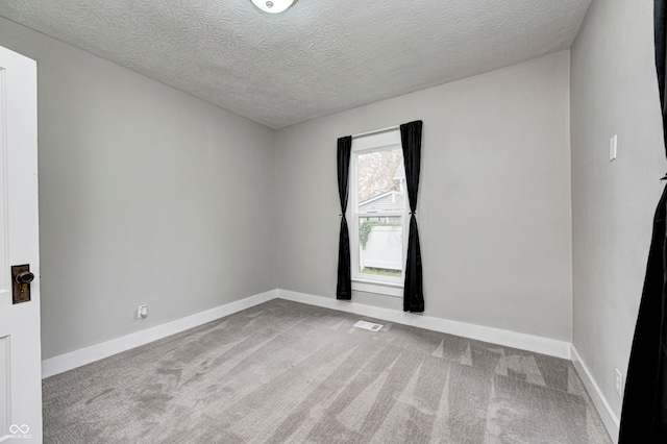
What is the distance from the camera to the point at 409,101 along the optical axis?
3295 mm

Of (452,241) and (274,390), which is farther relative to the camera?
(452,241)

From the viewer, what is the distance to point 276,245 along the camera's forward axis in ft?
14.9

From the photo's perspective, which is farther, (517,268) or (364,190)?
(364,190)

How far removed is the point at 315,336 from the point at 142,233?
212cm

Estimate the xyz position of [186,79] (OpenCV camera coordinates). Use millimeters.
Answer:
(-1582, -1526, 2947)

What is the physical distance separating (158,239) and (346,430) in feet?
8.59

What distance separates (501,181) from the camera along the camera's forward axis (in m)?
2.77

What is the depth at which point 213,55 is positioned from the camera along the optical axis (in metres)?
2.53

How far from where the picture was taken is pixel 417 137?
318 cm

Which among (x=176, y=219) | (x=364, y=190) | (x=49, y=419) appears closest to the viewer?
(x=49, y=419)

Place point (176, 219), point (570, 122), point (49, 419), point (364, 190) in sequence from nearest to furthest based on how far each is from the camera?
point (49, 419) → point (570, 122) → point (176, 219) → point (364, 190)

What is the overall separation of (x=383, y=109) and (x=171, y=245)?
301cm

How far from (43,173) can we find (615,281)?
4111 mm

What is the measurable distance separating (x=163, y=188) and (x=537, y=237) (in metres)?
3.87

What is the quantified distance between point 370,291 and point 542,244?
1.95 metres

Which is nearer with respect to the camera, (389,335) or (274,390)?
(274,390)

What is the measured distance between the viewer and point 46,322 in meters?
2.24

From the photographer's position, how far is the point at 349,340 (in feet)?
9.53

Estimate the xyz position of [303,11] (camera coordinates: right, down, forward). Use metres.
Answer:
(-0.22, -1.53, 2.01)

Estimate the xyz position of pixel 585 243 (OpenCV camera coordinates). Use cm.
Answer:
(195, 17, 213)

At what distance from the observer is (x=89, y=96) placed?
250 cm

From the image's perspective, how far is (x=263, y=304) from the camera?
413 centimetres
